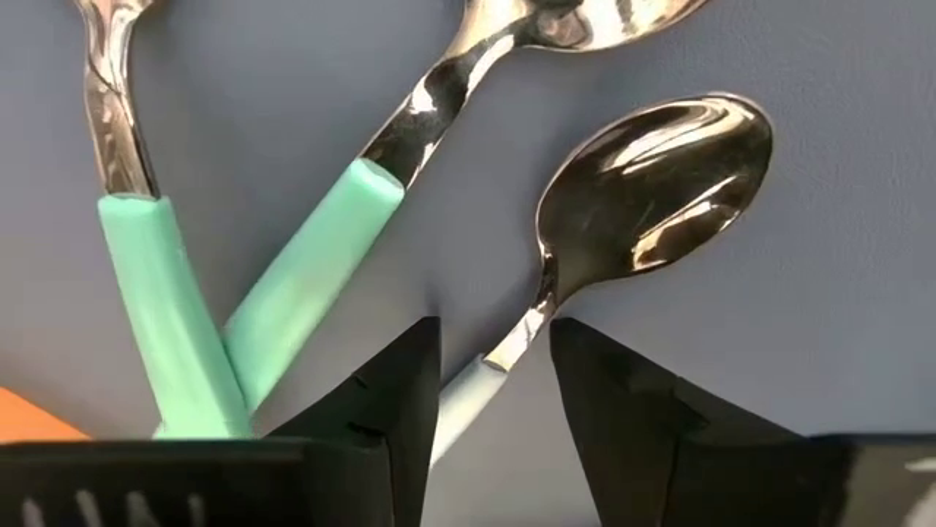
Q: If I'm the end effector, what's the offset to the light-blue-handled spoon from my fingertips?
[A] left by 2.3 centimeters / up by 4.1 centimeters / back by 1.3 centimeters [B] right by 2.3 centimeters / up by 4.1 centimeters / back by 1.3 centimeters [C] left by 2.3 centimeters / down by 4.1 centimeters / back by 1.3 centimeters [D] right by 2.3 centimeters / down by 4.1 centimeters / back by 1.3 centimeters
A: B
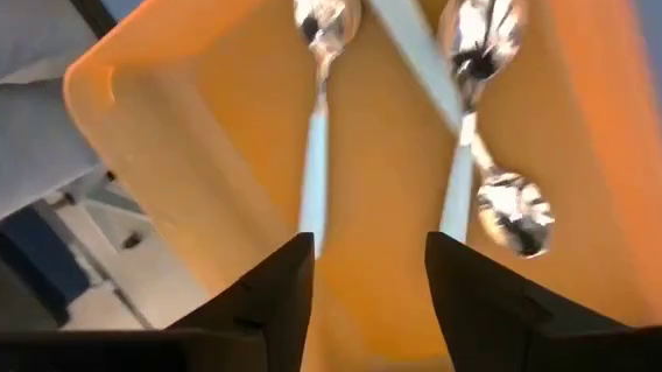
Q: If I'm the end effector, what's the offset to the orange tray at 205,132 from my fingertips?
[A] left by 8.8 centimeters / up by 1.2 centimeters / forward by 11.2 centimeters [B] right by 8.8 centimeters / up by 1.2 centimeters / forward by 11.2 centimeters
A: A
